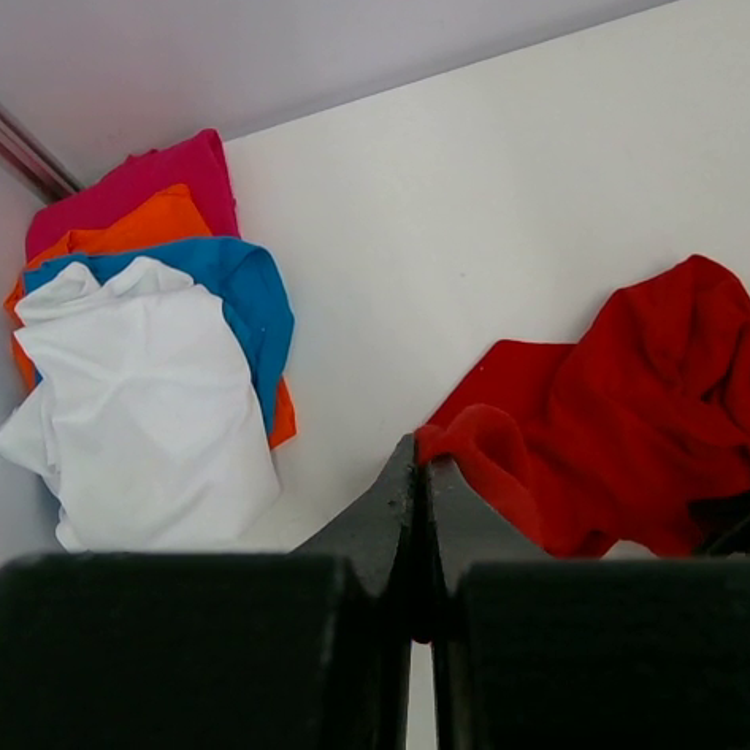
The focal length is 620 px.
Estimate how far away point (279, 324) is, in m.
0.528
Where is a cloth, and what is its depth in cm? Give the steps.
Position in the image: (141, 424)
Opposite edges: (24, 403), (257, 403)
Apparent size = 257 - 24 = 233 px
Real size ≈ 16.9 cm
Depth = focal length * real size / apparent size = 620 * 16.9 / 233 = 45.0 cm
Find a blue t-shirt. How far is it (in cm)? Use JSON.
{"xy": [233, 267], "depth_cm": 51.9}
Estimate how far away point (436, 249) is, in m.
0.556
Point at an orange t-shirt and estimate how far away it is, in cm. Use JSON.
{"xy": [165, 218], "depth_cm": 54.5}
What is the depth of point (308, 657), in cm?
3.2
